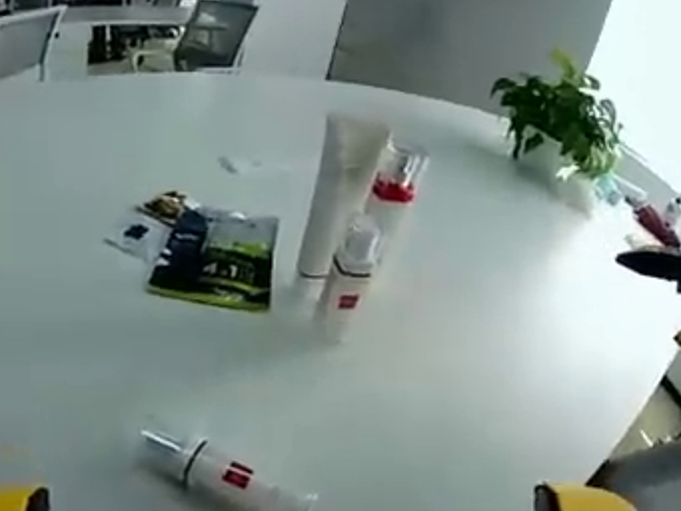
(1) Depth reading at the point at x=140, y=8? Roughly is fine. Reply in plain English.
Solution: From the viewpoint of this photo, the point at x=140, y=8 is 234 cm away.
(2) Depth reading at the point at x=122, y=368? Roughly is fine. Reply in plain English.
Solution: From the viewpoint of this photo, the point at x=122, y=368 is 29 cm away.
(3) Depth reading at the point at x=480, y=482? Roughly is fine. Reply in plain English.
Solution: From the viewpoint of this photo, the point at x=480, y=482 is 30 cm away.
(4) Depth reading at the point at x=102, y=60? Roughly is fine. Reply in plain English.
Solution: From the viewpoint of this photo, the point at x=102, y=60 is 319 cm away.
